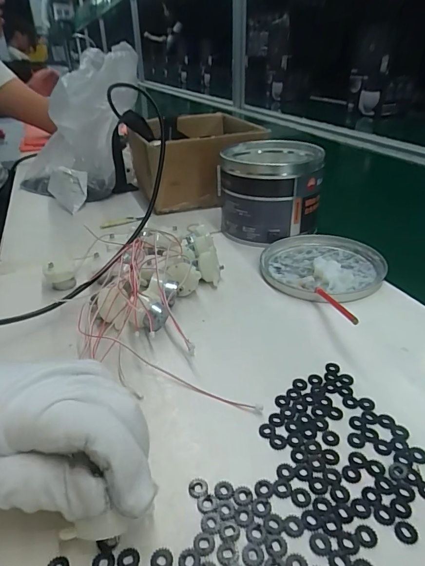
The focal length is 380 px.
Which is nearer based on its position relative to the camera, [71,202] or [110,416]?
[110,416]

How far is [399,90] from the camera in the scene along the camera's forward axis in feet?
4.33

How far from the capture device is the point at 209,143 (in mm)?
546

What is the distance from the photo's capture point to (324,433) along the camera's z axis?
0.24m

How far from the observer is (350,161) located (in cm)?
150.2

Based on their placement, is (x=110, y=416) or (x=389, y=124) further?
(x=389, y=124)

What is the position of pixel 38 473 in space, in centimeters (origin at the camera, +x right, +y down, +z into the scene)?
(-8.1, 8.8, 17.7)

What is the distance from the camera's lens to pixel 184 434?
0.25 m

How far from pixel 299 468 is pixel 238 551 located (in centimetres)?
5.8

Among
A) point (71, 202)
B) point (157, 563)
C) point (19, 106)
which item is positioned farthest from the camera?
point (19, 106)

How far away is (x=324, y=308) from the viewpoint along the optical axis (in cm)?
36.1

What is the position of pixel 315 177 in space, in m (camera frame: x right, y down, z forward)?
(0.120, -0.124, 0.449)

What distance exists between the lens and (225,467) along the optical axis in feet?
0.74

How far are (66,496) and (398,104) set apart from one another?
156.6cm

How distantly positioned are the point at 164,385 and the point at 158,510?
9.2cm

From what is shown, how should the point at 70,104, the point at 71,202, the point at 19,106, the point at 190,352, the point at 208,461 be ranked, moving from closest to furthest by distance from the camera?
the point at 208,461, the point at 190,352, the point at 70,104, the point at 71,202, the point at 19,106

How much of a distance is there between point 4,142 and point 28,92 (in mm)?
605

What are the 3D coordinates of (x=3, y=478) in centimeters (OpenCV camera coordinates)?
(-9.5, 8.9, 17.4)

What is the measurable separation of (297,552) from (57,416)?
134 mm

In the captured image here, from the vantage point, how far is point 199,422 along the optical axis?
255 millimetres

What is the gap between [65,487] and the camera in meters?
0.17

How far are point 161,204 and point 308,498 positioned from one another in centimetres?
45.3
